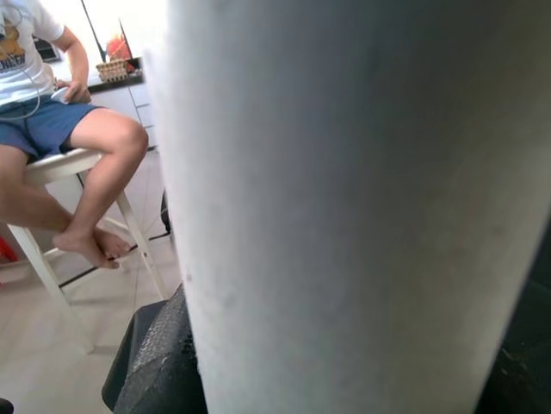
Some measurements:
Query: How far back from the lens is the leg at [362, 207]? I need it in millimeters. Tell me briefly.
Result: From where the picture was taken, the leg at [362, 207] is about 47 mm away.
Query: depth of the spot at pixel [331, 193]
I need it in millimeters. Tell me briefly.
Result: From where the picture was taken, the spot at pixel [331, 193] is about 47 mm away.
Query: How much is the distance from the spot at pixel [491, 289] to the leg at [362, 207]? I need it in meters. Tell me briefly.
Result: Going straight from the spot at pixel [491, 289] to the leg at [362, 207] covers 0.026 m.
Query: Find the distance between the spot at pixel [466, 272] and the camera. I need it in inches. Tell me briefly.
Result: From where the picture was taken, the spot at pixel [466, 272] is about 2.0 in away.
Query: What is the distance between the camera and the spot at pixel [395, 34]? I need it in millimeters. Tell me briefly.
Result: Along the camera's viewing axis, the spot at pixel [395, 34] is 39 mm out.
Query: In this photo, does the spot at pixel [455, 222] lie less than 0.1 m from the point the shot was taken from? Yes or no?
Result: yes
